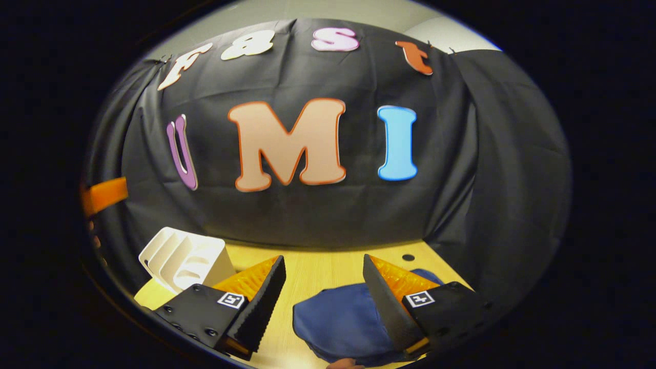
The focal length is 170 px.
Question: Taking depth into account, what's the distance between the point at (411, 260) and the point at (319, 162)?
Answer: 19.2 in

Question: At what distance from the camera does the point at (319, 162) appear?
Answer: 17.4 in

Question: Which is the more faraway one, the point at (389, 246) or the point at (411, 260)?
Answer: The point at (389, 246)

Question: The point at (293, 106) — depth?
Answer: 15.4 in

